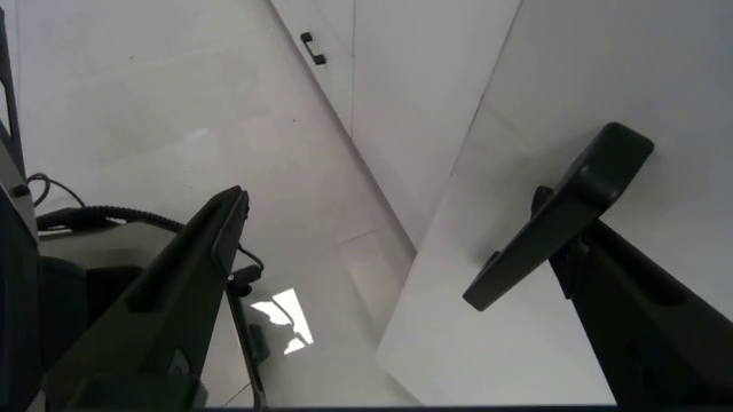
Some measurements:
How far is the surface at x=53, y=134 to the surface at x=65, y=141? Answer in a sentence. The distance is about 38 millimeters.
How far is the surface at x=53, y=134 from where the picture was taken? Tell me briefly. Looks like 861 millimeters.
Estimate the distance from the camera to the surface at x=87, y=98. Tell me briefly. Somewhere near 897 millimeters.
